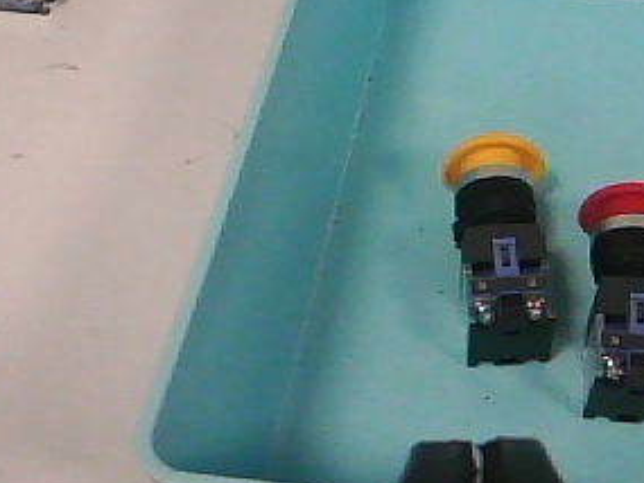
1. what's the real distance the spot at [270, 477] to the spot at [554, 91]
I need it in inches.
around 8.2 inches
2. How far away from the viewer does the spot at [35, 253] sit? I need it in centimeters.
around 43.7 centimeters
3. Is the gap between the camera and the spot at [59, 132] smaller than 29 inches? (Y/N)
Y
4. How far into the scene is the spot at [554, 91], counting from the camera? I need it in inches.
around 18.3 inches
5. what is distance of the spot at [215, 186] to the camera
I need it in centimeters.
around 45.3 centimeters
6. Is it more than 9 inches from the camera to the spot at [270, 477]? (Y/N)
Y
